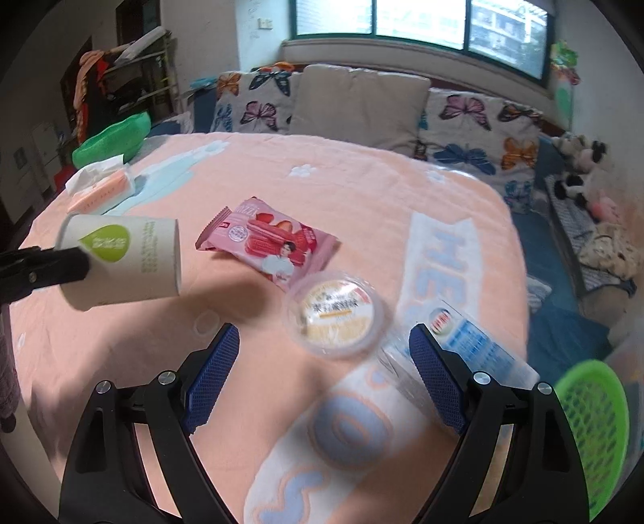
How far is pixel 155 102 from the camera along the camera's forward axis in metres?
1.364

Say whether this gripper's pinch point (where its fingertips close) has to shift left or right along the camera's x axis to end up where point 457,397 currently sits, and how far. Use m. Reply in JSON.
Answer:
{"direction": "right", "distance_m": 0.043}

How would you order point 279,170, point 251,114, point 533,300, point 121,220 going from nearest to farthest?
point 121,220 < point 279,170 < point 533,300 < point 251,114

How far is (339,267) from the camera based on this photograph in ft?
0.776

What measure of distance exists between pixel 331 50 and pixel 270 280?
190.0 centimetres

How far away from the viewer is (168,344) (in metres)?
0.177

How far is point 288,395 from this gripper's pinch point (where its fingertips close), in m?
0.070

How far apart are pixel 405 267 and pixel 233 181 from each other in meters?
0.285

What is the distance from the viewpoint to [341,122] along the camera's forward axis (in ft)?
3.059

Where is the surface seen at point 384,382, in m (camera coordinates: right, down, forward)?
(0.044, 0.089, 0.162)

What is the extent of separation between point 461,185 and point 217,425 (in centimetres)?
43.7

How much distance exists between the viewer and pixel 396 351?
0.458ft

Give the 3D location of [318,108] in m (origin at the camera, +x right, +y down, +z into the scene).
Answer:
(-0.026, -0.668, 0.953)

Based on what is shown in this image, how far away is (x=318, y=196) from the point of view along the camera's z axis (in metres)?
0.318

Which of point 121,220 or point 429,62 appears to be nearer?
point 121,220

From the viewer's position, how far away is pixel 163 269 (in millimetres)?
121

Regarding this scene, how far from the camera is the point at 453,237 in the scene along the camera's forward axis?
267mm

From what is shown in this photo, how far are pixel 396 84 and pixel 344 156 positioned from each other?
70.6 centimetres

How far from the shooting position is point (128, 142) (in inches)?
17.05

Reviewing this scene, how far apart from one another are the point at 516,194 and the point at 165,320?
1188mm

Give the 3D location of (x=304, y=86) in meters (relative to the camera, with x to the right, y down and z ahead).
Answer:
(-0.089, -0.799, 0.941)

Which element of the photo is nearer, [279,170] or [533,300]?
[279,170]

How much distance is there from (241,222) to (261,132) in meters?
1.049

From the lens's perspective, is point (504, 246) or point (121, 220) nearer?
point (121, 220)

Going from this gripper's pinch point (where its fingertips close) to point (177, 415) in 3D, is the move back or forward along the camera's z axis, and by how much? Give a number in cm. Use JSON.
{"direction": "back", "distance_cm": 7.5}

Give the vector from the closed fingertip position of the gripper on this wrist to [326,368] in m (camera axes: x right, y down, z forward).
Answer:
(0.001, 0.043, 0.042)

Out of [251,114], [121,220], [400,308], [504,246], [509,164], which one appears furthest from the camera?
[251,114]
